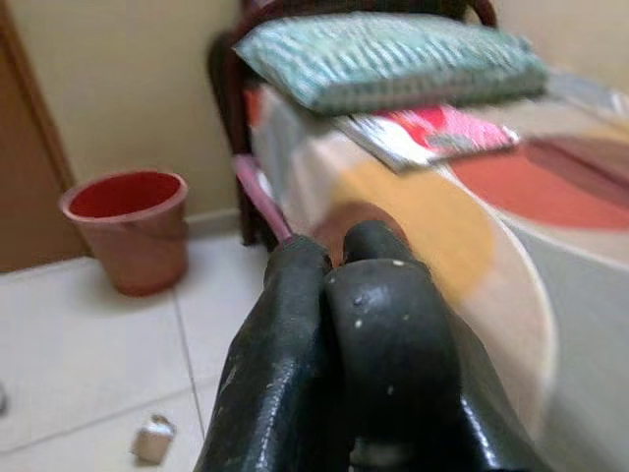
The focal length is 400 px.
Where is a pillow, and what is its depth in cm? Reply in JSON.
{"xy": [352, 63], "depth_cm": 70.7}
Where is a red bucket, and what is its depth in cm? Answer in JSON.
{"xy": [112, 226], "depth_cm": 94.6}
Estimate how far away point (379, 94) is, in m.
0.733
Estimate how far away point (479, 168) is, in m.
0.624
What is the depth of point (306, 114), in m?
0.759
